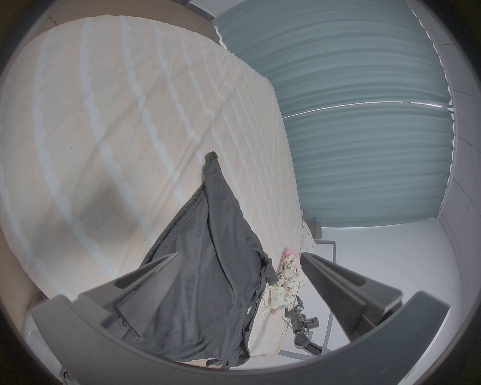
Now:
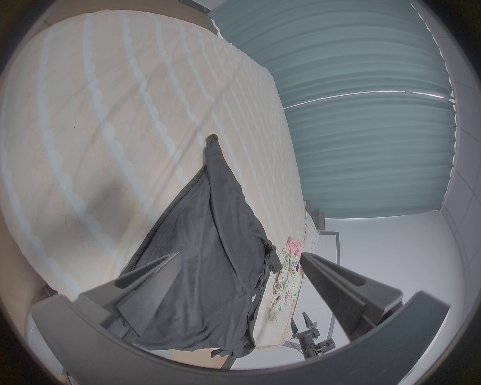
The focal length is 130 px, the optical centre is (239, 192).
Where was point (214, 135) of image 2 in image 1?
[213, 153]
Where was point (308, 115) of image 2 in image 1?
[307, 125]
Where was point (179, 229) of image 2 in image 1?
[177, 249]
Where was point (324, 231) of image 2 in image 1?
[321, 240]
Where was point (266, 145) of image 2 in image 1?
[265, 158]
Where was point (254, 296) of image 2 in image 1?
[249, 308]
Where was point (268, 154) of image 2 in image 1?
[266, 166]
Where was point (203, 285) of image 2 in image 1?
[200, 301]
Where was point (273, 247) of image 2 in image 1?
[270, 260]
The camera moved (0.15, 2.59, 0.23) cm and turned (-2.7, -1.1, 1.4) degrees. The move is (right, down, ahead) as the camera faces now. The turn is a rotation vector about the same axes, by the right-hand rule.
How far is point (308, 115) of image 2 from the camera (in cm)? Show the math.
Match in image 1: (307, 125)
Lens distortion: too large to triangulate
Depth by eye ≈ 119.6 cm
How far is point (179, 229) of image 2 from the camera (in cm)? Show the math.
Match in image 1: (177, 249)
Lens distortion: too large to triangulate
Depth by eye ≈ 18.9 cm
